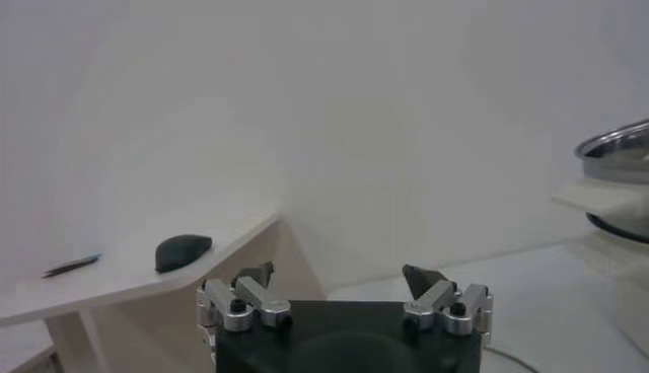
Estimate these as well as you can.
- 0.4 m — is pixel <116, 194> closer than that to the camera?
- no
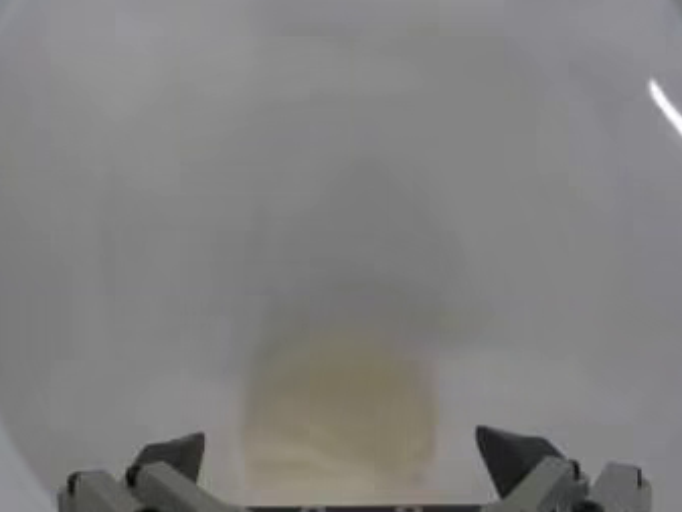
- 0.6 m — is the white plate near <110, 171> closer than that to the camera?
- yes
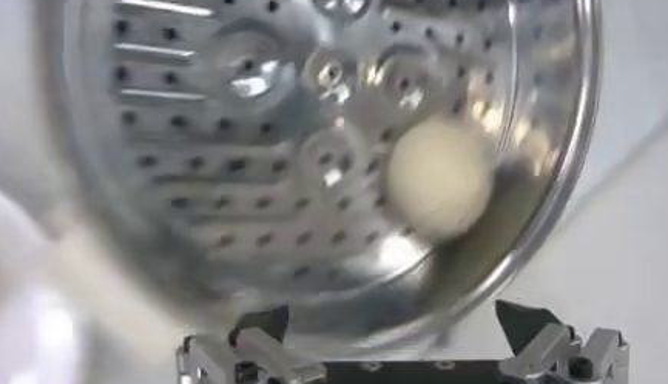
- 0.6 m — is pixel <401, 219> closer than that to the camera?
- yes
